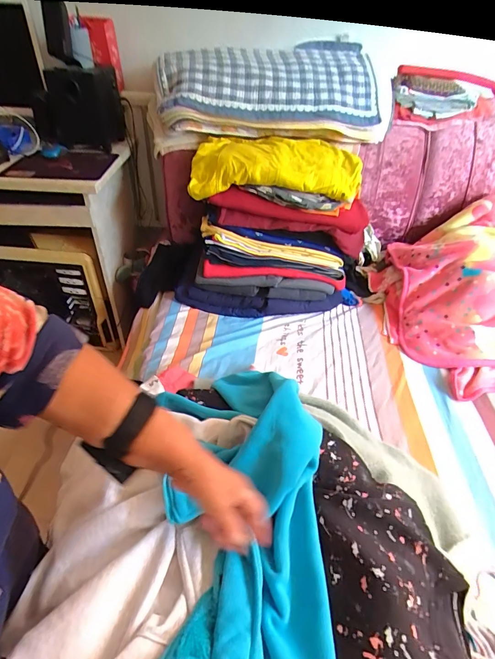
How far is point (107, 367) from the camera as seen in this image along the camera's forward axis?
353mm

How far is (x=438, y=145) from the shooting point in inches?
49.65

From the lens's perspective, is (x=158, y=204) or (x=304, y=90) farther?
(x=158, y=204)

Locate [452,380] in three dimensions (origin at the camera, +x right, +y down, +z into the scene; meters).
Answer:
(0.536, 0.135, 0.937)

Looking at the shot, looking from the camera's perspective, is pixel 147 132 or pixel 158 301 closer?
pixel 158 301

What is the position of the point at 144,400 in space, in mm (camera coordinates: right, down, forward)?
(-101, 70, 353)

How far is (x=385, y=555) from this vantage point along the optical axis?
48.1 cm

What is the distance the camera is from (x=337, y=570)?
0.480m

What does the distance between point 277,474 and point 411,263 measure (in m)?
0.873

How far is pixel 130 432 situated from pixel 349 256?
0.920 meters

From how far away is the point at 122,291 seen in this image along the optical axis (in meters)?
1.307

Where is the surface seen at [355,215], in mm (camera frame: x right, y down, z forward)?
(314, -334, 1041)

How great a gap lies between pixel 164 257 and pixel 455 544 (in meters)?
1.177

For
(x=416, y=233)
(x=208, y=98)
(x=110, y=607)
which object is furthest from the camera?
(x=416, y=233)

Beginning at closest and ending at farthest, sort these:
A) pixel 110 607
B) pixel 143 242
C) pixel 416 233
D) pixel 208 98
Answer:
pixel 110 607, pixel 208 98, pixel 416 233, pixel 143 242

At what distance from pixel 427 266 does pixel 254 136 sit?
26.07 inches

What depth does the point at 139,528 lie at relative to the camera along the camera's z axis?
530 millimetres

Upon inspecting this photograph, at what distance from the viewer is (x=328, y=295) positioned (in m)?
1.102

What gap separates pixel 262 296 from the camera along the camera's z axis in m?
1.061

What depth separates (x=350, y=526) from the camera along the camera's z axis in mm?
504

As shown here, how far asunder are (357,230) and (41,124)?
99.7 cm

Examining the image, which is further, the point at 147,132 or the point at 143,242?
the point at 143,242

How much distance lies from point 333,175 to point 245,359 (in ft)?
1.835
